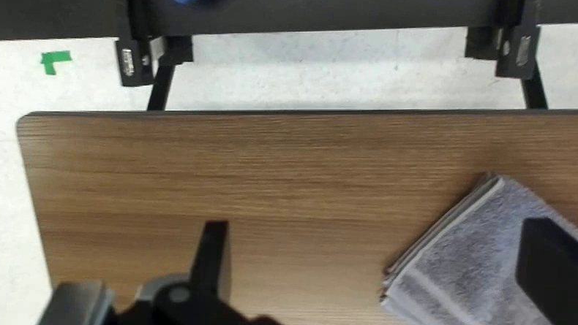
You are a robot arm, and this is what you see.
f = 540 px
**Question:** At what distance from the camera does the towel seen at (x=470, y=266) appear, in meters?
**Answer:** 0.532 m

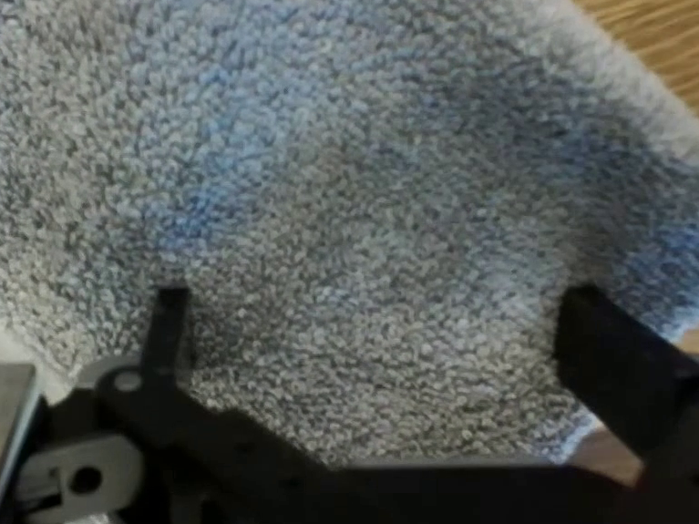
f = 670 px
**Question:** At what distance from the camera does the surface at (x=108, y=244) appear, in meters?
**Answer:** 0.152 m

